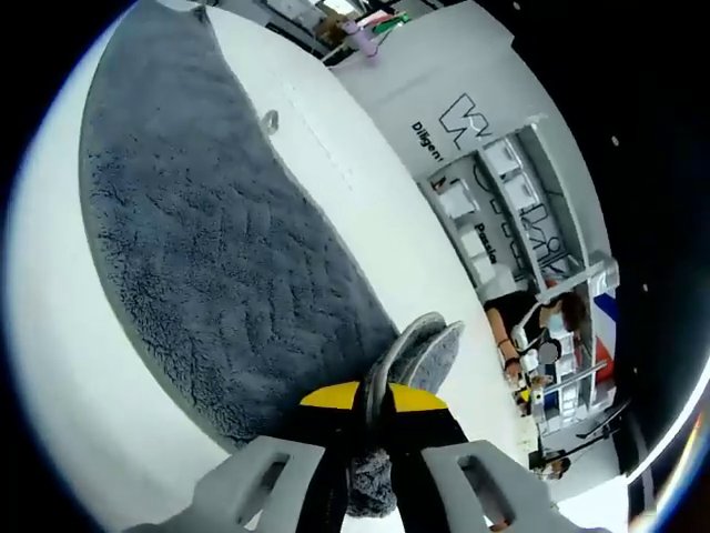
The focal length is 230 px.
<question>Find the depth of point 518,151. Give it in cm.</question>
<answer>179.7 centimeters</answer>
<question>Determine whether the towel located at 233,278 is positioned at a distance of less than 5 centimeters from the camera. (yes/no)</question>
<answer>No</answer>
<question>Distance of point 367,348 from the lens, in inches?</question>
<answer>6.4 inches</answer>
